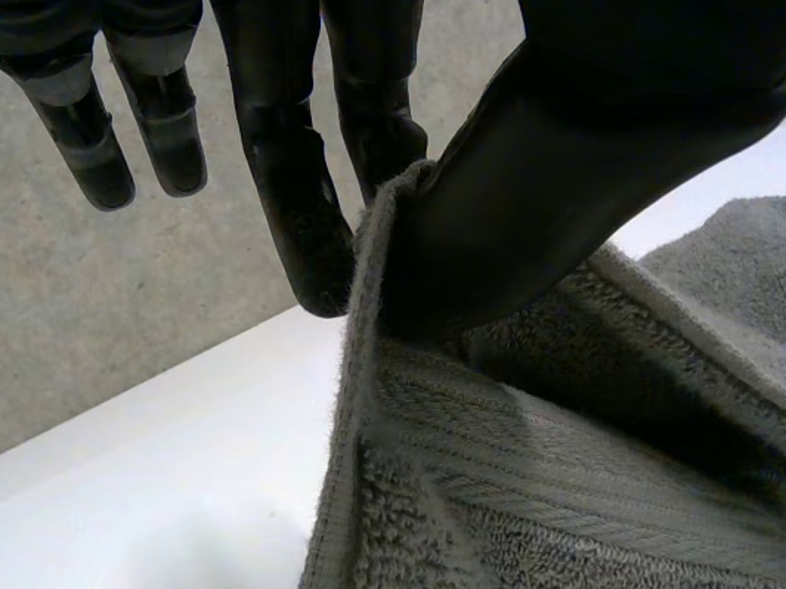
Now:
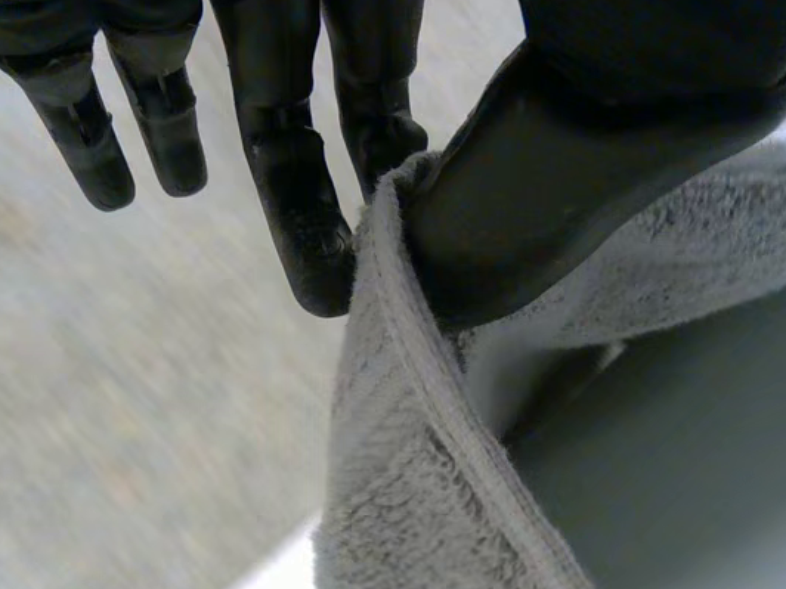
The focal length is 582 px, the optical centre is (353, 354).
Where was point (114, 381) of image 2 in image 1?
[32, 186]
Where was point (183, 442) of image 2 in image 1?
[89, 258]
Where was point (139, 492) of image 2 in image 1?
[40, 293]
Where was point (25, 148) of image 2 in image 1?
out of view
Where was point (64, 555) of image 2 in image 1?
out of view
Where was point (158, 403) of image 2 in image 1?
[71, 217]
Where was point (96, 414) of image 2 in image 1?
[10, 212]
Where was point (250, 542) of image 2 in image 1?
[134, 360]
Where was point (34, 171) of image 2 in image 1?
out of view
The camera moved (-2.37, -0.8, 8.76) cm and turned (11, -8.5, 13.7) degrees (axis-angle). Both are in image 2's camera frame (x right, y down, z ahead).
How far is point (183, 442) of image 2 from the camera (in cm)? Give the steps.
Same point in image 1: (89, 258)
Lens distortion: small
Corrected for the turn = (89, 258) rotated by (-11, 8.5, -13.7) degrees = (186, 423)
Disparity in y = 423 - 442 = -19 px
Pixels from centre = 423 - 354 = 69 px
Depth = (focal length * move down - pixels from centre * move ahead) / disparity = (582 * (-0.8) - 69 * 8.76) / (-19) = (-465.6 - 604.44) / (-19) = -1070.04 / (-19) = 56.3 cm
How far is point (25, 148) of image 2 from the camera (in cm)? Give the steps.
Same point in image 1: out of view, so can't triangulate
Depth by eye: about 52.6 cm
